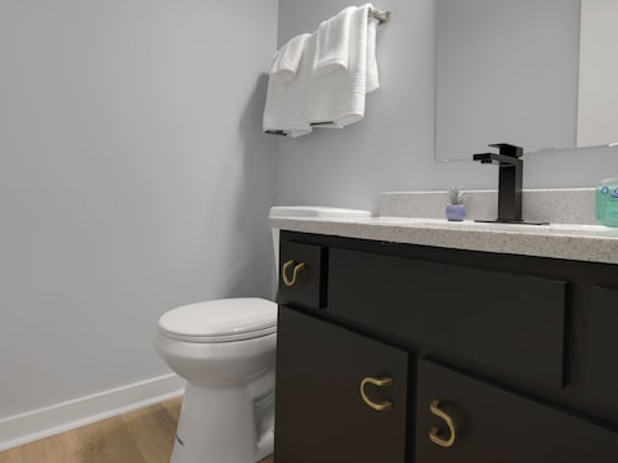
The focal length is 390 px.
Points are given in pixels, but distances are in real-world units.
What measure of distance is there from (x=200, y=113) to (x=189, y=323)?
957mm

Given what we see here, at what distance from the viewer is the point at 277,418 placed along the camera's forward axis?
1028mm

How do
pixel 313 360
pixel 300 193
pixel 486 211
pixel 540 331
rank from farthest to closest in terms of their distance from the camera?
pixel 300 193 → pixel 486 211 → pixel 313 360 → pixel 540 331

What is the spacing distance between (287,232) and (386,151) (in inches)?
24.0

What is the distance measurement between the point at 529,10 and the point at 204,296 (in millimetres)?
1592

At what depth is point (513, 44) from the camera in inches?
41.0

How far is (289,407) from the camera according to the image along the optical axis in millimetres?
985

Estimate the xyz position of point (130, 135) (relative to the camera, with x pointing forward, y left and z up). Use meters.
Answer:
(1.56, 0.70, 0.38)

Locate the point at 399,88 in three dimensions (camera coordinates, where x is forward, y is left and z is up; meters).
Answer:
(1.36, -0.32, 0.51)

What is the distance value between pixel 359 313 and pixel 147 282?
1.15 metres

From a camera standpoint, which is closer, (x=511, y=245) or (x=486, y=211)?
(x=511, y=245)

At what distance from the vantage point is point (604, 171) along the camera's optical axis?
87 cm

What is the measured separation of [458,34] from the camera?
1.16 metres

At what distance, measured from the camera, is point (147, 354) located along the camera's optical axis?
167 centimetres

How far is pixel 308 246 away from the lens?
906 millimetres

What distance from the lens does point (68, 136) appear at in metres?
1.44

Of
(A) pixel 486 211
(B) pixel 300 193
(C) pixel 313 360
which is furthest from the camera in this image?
(B) pixel 300 193

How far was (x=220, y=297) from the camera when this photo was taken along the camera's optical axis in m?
1.84

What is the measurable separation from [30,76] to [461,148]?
1.46m

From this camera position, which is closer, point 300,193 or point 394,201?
point 394,201

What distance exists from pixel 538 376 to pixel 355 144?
45.2 inches

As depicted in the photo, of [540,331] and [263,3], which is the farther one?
[263,3]

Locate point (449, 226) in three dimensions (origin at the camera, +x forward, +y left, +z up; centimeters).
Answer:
(65, -24, 1)
